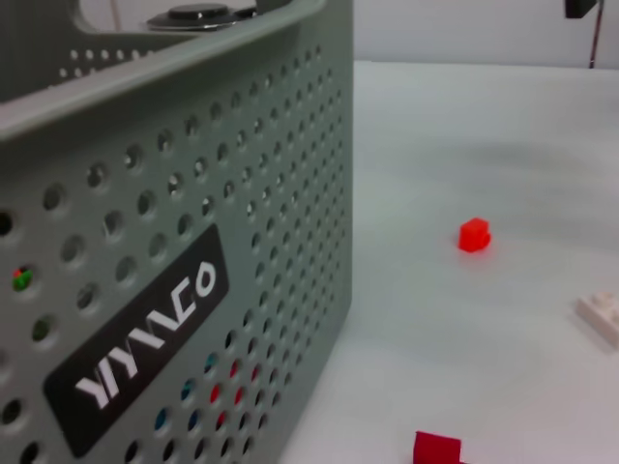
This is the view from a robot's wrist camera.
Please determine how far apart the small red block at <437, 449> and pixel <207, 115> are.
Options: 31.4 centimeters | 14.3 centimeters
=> 14.3 centimeters
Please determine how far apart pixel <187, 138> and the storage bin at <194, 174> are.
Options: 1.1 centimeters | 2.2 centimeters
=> 1.1 centimeters
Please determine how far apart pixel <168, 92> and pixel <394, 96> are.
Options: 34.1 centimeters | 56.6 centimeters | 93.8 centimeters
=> 56.6 centimeters
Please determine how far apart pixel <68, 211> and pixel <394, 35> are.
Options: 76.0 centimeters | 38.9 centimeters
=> 76.0 centimeters
